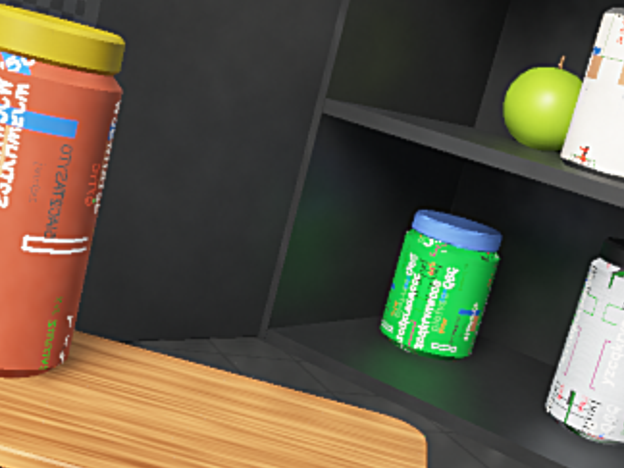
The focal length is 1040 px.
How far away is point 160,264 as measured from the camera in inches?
28.13

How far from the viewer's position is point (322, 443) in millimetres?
435

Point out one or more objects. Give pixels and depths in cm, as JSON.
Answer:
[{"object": "jar", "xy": [442, 286], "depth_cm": 81.8}]

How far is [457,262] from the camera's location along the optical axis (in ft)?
2.67

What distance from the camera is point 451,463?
643mm

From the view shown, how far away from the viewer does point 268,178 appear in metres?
0.76

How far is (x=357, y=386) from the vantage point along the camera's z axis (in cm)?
75.1
